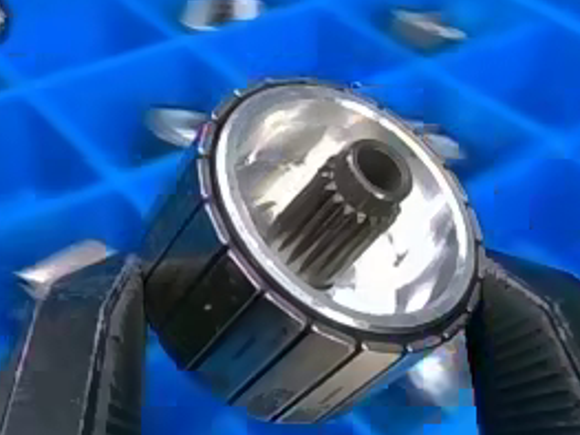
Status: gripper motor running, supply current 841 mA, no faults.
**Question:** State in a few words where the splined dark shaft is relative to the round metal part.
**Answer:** Inside the round metal part

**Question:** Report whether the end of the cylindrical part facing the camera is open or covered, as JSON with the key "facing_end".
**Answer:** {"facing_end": "open"}

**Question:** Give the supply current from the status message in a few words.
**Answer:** 841 mA

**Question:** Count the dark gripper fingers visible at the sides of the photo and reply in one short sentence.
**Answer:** There are two dark gripper fingers.

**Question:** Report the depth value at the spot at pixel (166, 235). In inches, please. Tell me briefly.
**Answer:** Roughly 4 inches from the viewpoint.

